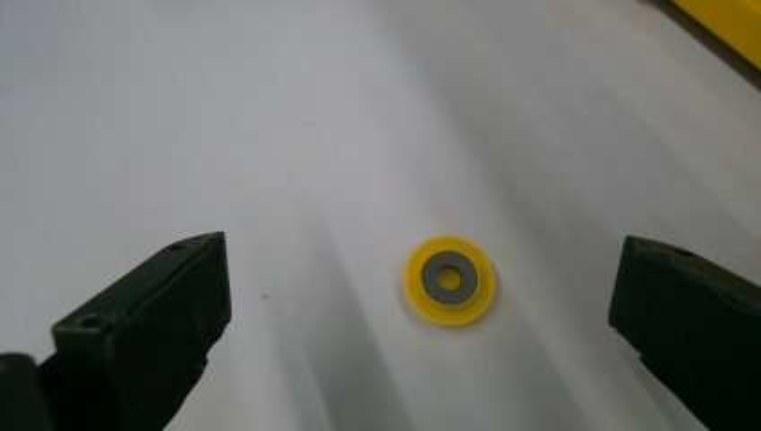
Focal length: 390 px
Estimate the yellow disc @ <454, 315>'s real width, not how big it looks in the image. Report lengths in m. 0.030 m
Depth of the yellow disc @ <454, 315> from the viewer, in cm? 12.5 cm
